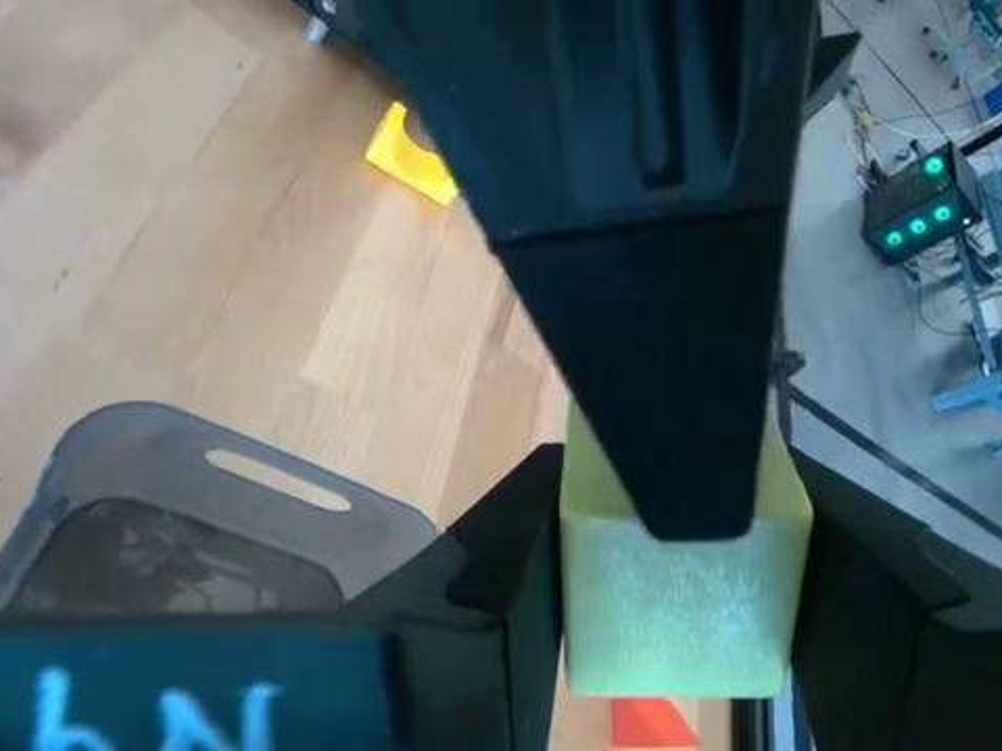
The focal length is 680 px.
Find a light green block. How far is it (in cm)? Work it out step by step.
Location: (681, 606)
Edges: (562, 550), (806, 550)
Size in the image = 806 − 562 = 244 px
True size ≈ 3.0 cm
Distance = focal length × true size / size in the image = 680 × 3.0 / 244 = 8.4 cm
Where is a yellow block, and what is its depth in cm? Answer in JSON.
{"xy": [393, 155], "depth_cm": 43.6}
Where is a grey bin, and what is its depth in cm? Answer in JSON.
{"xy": [153, 533], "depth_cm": 28.1}
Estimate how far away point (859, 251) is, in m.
3.375
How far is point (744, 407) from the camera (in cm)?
6.8
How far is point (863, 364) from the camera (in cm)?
289.0
